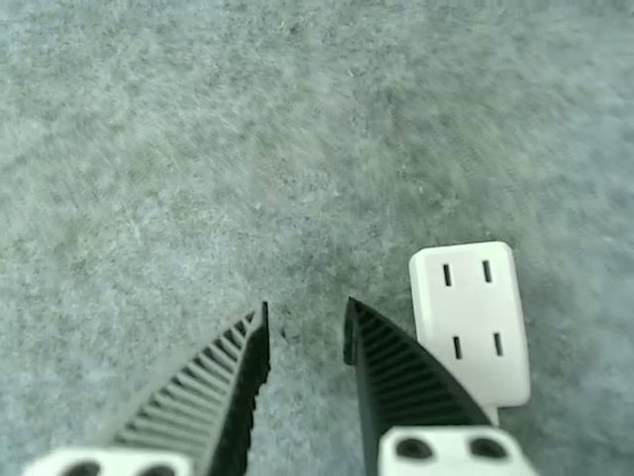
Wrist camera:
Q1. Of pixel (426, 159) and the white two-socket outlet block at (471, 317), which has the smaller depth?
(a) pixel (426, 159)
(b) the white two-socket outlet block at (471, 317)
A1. b

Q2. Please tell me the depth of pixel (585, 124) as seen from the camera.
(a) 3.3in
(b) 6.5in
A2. b

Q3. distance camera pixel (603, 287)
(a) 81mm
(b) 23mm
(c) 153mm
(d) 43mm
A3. c

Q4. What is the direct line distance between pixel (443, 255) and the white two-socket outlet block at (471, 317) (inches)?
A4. 0.8in

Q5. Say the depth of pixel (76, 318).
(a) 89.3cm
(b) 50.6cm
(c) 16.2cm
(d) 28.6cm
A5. c

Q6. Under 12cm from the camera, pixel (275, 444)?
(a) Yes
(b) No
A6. b

